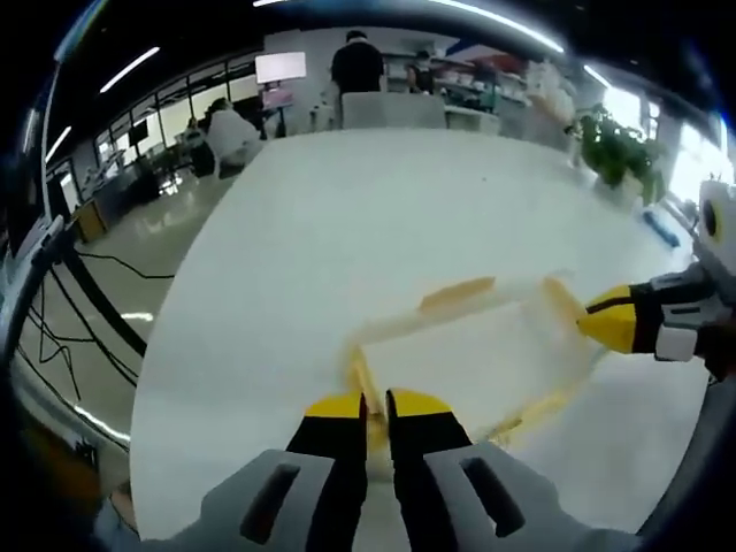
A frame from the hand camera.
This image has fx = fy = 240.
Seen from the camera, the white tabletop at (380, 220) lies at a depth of 299 mm.
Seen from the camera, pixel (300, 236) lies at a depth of 279 mm.
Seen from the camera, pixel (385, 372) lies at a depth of 158 mm.
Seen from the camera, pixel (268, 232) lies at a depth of 291 mm.
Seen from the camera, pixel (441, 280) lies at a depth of 222 mm.
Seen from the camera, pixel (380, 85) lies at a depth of 1649 mm.
